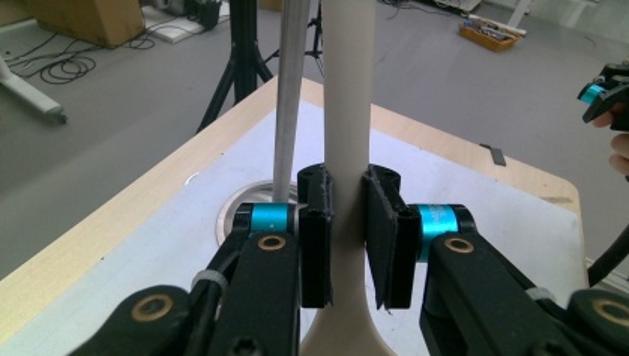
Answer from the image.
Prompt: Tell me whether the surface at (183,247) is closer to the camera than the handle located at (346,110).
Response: No.

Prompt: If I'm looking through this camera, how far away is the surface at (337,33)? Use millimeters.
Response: 86 mm.

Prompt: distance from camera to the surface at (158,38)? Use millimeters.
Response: 1938 mm.

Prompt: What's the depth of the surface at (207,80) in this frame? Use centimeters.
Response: 171.1 cm.

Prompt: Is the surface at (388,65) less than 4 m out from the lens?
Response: Yes.

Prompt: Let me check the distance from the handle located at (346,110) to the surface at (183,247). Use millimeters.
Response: 333 mm.

